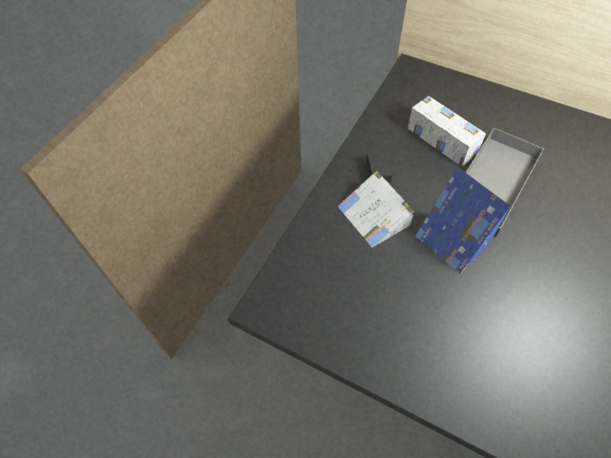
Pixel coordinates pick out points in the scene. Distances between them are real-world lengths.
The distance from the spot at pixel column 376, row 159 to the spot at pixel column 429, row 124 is 157 mm.
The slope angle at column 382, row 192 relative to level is 29 degrees.
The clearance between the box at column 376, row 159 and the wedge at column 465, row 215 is 137 mm.
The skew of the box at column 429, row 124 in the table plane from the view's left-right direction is 48 degrees.
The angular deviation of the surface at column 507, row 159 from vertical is 90 degrees.
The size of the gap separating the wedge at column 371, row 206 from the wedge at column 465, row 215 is 26 mm.
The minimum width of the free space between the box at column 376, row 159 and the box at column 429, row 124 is 117 mm.
